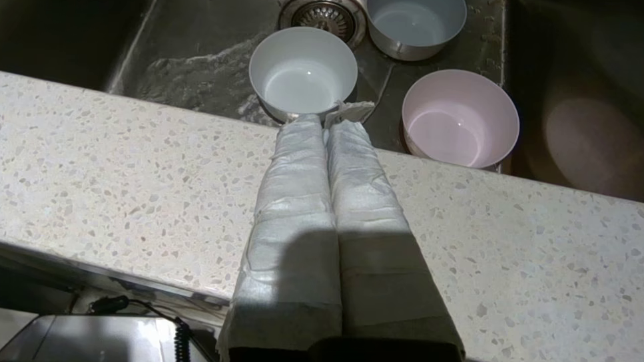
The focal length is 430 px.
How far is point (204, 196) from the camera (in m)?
0.23
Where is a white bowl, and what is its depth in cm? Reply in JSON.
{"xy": [304, 70], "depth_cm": 53.4}
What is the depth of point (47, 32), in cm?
42.4
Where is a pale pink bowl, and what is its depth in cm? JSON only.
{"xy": [461, 116], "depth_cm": 52.6}
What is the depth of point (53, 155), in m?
0.24
